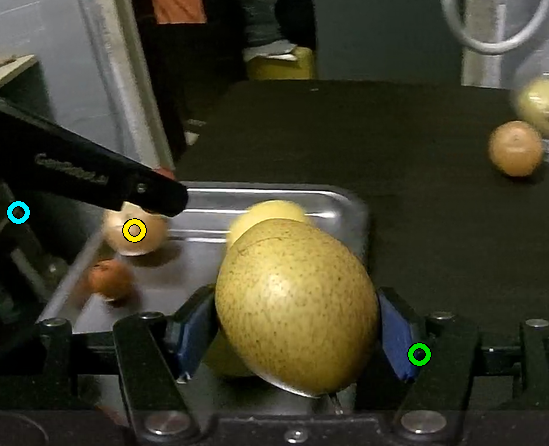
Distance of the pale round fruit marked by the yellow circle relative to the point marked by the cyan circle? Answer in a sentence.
In the real scene, the point marked by the cyan circle and the pale round fruit marked by the yellow circle are separated by 99.7 centimetres, point to point.
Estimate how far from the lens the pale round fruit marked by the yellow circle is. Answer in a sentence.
As far as I can tell, the pale round fruit marked by the yellow circle is 29.9 centimetres from the camera.
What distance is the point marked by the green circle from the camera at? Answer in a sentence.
The camera's distance to the point marked by the green circle comes out to 9.6 centimetres.
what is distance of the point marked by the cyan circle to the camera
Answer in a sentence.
The camera depth at the point marked by the cyan circle is 107.9 centimetres.
